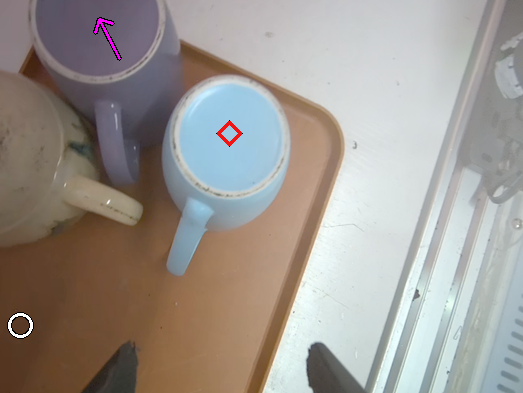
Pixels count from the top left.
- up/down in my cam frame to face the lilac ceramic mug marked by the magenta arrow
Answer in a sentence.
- I'd say up.
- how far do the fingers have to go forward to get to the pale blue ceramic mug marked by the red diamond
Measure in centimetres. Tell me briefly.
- Around 7.0 centimeters forward.
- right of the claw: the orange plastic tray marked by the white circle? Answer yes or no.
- no
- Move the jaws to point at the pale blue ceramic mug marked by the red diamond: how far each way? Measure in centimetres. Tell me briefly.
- Just 0.4 centimeters to the right and 5.7 centimeters up.
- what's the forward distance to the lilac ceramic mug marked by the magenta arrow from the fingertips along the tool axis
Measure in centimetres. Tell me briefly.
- Approx. 11.5 centimeters.
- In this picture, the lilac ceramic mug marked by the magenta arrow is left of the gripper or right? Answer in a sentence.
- The answer is left.
